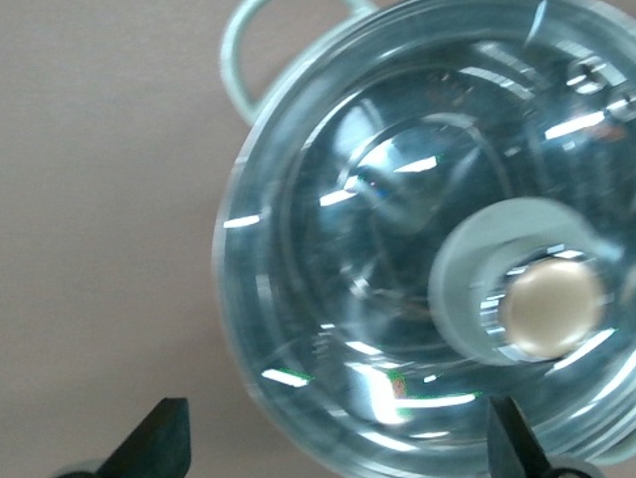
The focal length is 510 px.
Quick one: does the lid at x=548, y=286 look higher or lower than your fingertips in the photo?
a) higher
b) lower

a

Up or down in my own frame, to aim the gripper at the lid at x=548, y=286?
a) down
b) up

b

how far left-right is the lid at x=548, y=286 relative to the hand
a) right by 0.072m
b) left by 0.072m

a

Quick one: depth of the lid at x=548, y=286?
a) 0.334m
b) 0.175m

b

